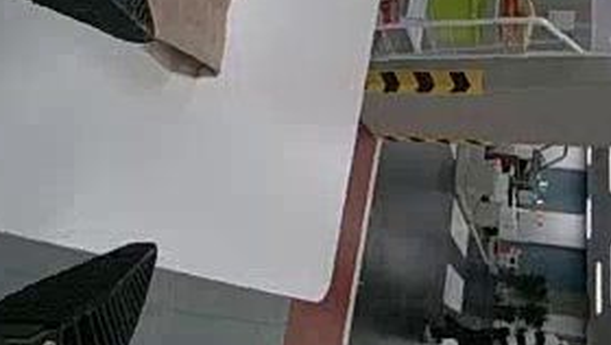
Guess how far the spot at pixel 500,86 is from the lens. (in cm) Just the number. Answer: 233.9
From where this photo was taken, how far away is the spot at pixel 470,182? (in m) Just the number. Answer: 6.986
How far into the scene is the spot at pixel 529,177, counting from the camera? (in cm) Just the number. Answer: 1105.7
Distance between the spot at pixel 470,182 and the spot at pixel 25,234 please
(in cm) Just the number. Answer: 719.7
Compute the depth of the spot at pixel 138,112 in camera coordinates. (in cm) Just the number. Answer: 35.5
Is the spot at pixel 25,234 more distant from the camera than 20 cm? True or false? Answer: true
